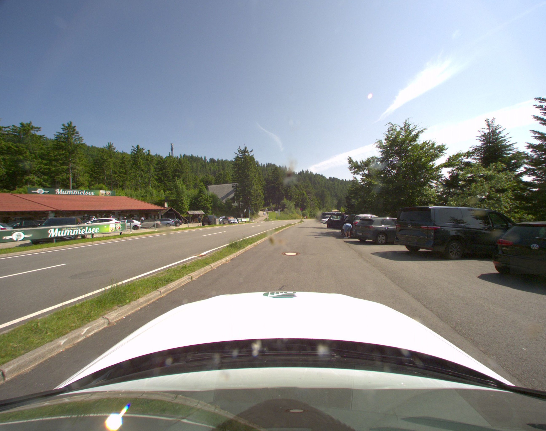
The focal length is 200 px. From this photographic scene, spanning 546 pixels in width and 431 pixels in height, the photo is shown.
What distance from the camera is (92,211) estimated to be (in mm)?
35994

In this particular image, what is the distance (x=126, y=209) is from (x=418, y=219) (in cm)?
4429

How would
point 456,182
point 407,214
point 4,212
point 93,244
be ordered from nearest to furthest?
point 407,214 < point 93,244 < point 456,182 < point 4,212

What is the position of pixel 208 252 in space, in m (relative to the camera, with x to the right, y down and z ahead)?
(-2.75, 1.51, 8.17)

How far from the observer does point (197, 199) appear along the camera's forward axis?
5399cm

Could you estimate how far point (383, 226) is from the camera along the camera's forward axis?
10646 mm

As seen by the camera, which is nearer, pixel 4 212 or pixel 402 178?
pixel 402 178

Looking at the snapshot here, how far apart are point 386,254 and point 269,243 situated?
220 inches

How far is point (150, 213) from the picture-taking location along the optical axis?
4273cm

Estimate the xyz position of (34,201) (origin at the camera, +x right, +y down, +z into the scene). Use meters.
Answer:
(-38.21, -2.08, 32.26)

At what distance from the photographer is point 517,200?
10049mm

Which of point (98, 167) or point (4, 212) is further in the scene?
point (98, 167)

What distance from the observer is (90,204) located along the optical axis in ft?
117

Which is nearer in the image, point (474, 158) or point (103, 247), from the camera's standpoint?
point (103, 247)

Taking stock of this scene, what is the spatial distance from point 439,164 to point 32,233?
2436cm

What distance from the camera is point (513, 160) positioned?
14.3m

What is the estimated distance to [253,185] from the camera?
190ft

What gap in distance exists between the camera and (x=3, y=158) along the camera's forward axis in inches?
1817

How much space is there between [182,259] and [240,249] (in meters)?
2.35

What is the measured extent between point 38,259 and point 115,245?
3169mm

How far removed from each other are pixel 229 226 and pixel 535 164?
2380 cm

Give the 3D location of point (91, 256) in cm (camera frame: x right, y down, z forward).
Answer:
(-685, 153, 756)

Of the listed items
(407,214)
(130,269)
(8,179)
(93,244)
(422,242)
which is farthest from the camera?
(8,179)
